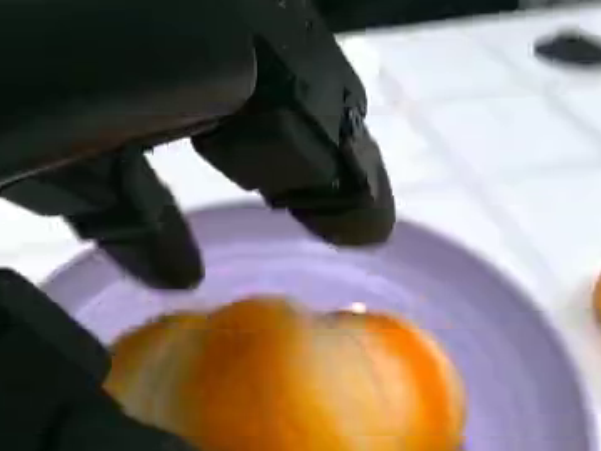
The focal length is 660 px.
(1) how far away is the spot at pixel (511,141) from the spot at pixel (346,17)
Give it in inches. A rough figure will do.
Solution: 14 inches.
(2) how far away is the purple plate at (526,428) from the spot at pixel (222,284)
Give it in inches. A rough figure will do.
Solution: 5 inches.
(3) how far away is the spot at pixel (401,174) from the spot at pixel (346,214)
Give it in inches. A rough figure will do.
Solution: 8 inches.
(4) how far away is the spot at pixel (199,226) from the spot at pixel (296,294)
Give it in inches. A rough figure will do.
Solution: 2 inches.
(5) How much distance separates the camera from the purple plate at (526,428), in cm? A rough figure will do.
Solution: 21 centimetres.
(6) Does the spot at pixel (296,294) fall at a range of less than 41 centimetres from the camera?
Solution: Yes.
